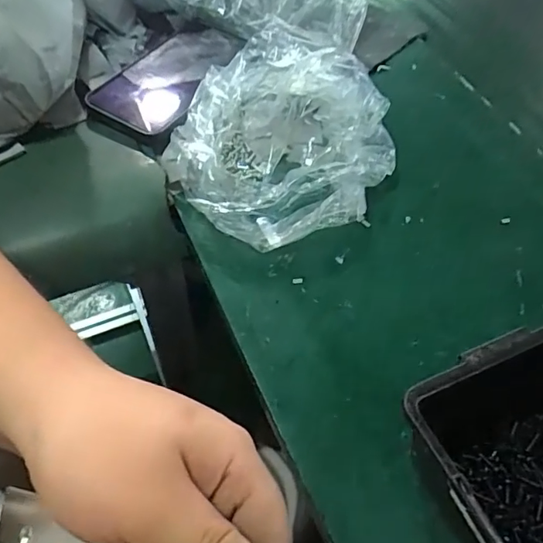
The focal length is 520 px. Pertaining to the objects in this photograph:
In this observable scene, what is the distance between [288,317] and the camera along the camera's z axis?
1.042ft

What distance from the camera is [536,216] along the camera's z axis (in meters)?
0.373

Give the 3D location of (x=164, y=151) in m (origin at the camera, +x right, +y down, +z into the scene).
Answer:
(-0.078, -0.087, 0.379)

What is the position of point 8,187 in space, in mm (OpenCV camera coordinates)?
(-184, -59, 365)

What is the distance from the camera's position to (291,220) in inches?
13.60

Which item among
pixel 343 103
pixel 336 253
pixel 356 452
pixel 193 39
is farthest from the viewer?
pixel 193 39

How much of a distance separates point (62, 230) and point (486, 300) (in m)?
0.285

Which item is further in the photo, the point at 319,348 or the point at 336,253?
the point at 336,253

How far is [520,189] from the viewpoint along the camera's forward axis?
1.261 feet

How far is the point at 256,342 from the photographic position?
304 mm

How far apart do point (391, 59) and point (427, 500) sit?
0.380m

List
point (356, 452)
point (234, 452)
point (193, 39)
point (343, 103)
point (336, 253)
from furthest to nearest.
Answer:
1. point (193, 39)
2. point (343, 103)
3. point (336, 253)
4. point (356, 452)
5. point (234, 452)

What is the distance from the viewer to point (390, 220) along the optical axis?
364 millimetres

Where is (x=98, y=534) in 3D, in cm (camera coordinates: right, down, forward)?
(-6.1, 9.3, 18.6)

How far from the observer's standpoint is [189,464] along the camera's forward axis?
19.5 cm

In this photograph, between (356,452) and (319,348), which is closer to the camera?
(356,452)

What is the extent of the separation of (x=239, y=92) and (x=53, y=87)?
13.3 centimetres

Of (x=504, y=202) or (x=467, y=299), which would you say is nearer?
(x=467, y=299)

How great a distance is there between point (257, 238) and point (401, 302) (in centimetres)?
10.0

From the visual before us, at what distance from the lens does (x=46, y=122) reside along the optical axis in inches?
15.13

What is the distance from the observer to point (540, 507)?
25.1cm

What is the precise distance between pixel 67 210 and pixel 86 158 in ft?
0.150

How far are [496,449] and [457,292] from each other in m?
0.102
